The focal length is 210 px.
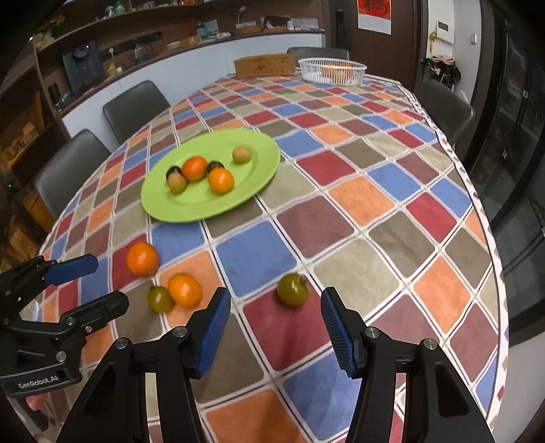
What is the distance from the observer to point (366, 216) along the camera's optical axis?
0.229m

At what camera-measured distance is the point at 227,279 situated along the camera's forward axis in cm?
20.0

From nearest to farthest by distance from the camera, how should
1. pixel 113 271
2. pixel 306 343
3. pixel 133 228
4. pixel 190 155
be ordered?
pixel 306 343
pixel 113 271
pixel 133 228
pixel 190 155

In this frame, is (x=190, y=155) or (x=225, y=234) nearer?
(x=225, y=234)

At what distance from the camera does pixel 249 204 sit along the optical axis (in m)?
0.256

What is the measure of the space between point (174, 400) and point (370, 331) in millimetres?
79

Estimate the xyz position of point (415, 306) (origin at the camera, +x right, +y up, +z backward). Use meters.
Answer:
(0.136, -0.069, -0.162)

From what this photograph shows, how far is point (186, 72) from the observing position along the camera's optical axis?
3.547 ft

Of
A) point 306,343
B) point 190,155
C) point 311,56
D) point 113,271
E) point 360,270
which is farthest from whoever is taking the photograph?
point 311,56

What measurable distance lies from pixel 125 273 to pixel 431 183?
0.454m

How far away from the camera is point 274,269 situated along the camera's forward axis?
0.202 m

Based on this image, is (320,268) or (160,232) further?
(160,232)

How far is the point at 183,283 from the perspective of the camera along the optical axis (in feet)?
0.566

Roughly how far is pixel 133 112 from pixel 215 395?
4.015 feet

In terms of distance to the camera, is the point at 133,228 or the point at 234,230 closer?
the point at 234,230

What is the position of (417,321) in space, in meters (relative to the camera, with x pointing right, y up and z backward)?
(0.134, -0.082, -0.153)

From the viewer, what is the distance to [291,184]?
271mm

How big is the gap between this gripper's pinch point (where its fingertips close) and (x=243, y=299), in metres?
0.070

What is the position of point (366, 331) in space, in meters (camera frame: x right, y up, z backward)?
(0.038, -0.041, -0.076)

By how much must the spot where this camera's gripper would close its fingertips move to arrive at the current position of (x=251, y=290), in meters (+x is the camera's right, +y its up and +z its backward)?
(-0.023, -0.016, -0.062)

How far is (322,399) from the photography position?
12.8 centimetres

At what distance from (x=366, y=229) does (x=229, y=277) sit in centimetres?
15.6

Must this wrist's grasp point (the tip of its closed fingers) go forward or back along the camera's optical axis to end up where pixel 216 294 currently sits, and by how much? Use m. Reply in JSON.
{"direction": "back", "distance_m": 0.019}

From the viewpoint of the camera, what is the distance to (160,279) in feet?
0.673

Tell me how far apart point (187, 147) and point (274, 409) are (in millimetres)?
402

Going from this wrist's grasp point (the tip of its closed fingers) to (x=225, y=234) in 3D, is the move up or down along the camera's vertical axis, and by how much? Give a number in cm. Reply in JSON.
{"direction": "up", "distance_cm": 3.7}

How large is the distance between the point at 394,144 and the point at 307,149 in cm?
17.2
